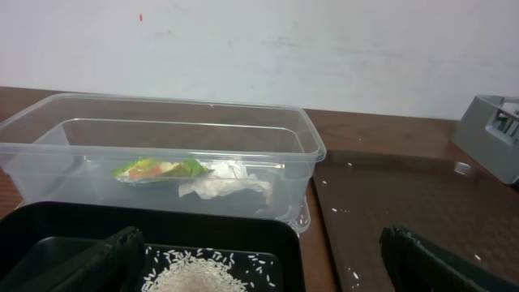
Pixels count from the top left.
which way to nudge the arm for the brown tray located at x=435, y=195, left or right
Right.
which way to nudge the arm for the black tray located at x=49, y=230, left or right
Left.
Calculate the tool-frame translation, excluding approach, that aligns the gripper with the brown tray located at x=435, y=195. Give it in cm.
Right by 26.0 centimetres, down by 16.7 centimetres.
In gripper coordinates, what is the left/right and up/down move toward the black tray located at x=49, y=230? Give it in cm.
Left by 21.5 centimetres, down by 12.2 centimetres.
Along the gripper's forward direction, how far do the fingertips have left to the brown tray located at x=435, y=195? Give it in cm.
24.9 centimetres.
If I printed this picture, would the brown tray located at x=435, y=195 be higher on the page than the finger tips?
Yes.
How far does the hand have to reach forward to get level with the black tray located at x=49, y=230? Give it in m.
0.129 metres.
